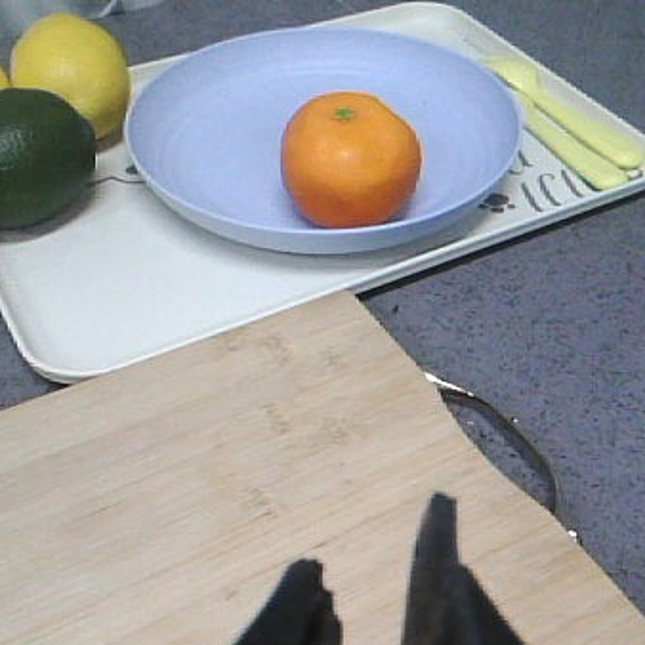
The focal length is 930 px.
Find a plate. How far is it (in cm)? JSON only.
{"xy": [212, 134], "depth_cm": 58.3}
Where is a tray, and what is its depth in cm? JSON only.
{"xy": [539, 187], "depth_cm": 54.2}
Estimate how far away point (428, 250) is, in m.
0.502
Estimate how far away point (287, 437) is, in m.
0.395
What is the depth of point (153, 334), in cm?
45.4
